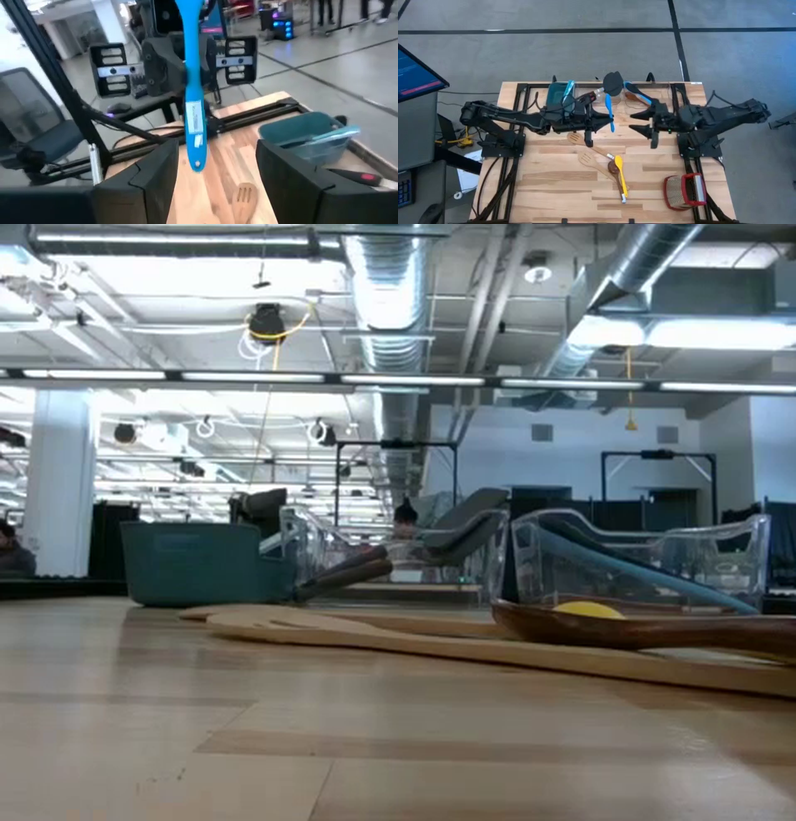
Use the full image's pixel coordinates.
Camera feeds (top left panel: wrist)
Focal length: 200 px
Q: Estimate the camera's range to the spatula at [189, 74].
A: 160 millimetres
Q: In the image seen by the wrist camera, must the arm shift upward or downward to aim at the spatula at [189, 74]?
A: up
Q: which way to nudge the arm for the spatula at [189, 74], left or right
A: left
